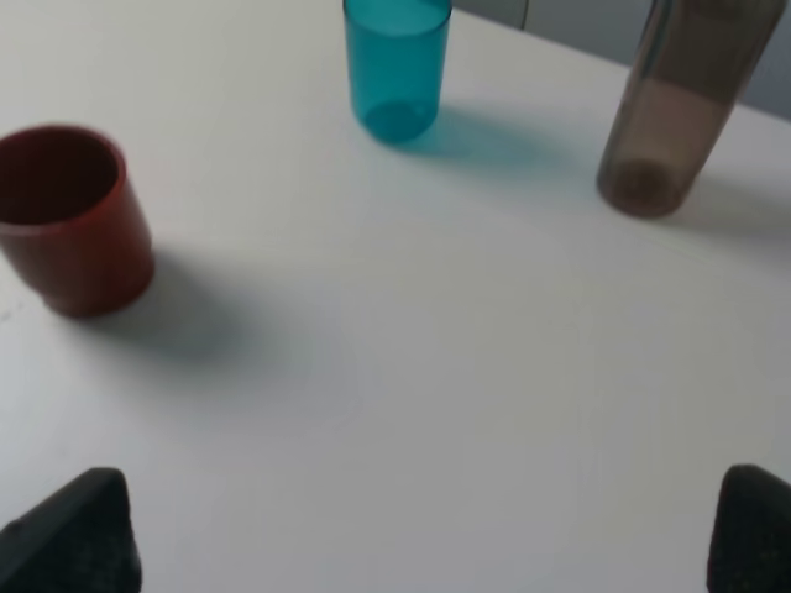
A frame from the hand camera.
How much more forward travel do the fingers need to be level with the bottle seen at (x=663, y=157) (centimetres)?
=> about 35.3 centimetres
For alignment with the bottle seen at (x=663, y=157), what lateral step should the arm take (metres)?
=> right 0.169 metres
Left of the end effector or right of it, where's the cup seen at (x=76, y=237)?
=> left
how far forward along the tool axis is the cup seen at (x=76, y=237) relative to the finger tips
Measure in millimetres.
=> about 257 millimetres
